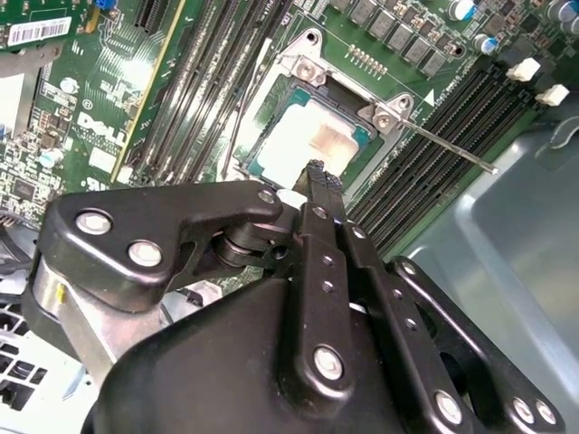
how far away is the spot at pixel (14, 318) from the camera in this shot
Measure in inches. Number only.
9.7

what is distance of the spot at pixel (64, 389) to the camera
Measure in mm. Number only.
230

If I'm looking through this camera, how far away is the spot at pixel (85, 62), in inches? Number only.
6.9

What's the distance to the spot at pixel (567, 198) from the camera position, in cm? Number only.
15.4

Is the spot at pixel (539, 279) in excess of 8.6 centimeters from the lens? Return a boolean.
true

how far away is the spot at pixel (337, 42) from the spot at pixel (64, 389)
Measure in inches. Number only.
10.4

